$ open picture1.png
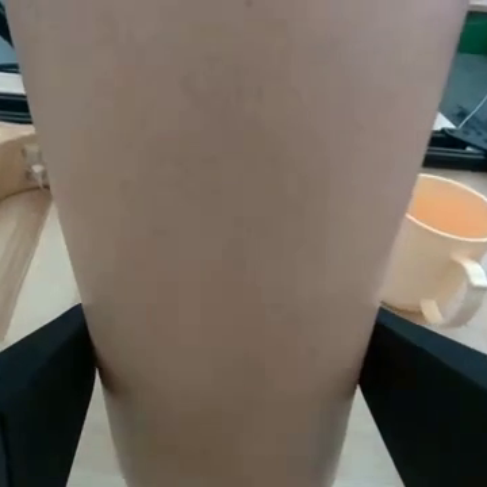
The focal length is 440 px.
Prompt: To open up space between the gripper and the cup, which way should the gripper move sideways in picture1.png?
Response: left

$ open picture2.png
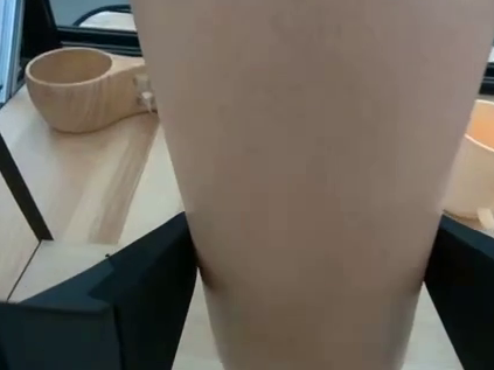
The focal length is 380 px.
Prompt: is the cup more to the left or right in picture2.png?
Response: right

